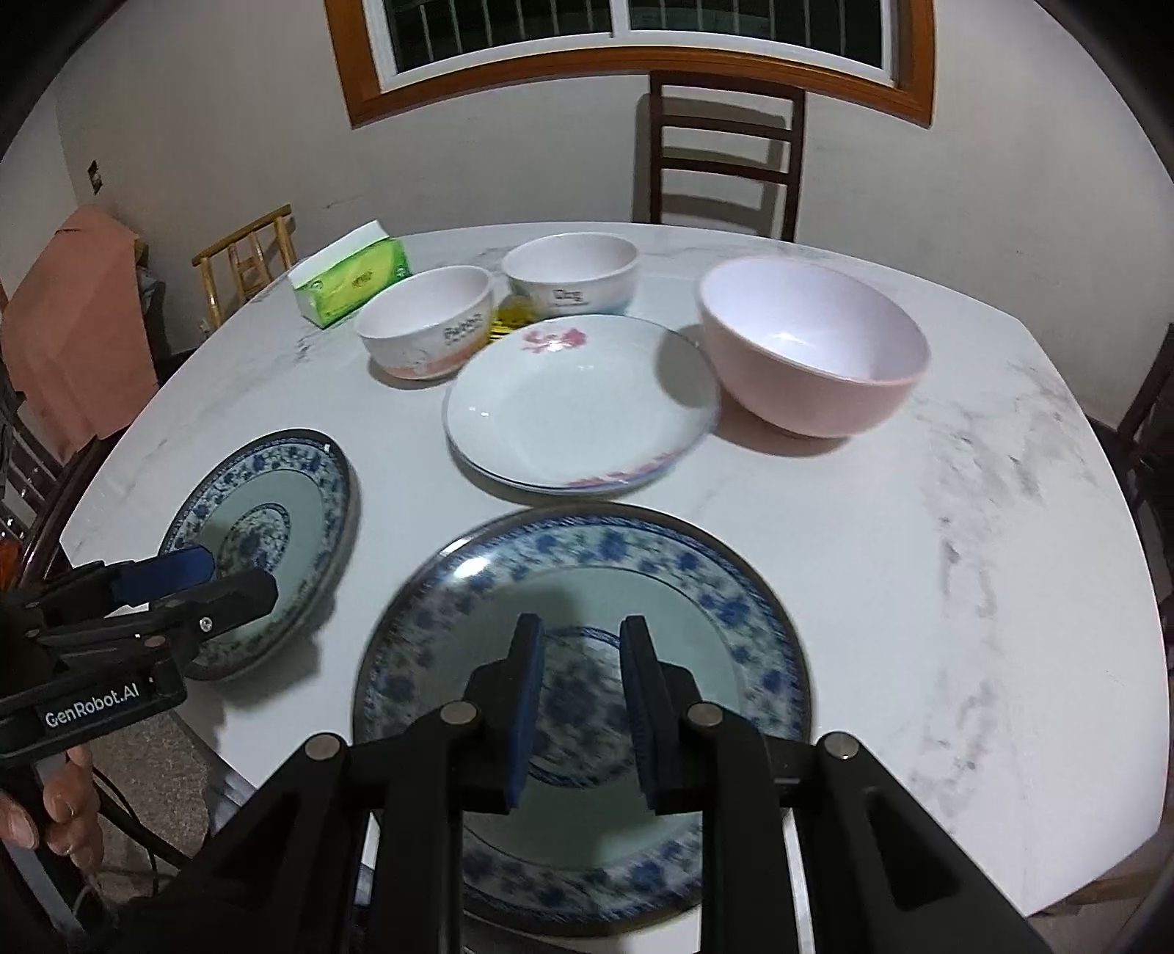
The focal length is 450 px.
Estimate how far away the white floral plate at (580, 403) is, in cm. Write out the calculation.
Actual size ≈ 17.1 cm
Edges: (443, 406), (720, 406)
Size in the image = 720 - 443 = 277 px
Distance = focal length × actual size / size in the image = 450 × 17.1 / 277 = 27.8 cm
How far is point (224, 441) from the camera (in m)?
0.338
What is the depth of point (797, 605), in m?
0.203
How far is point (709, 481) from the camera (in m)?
0.255
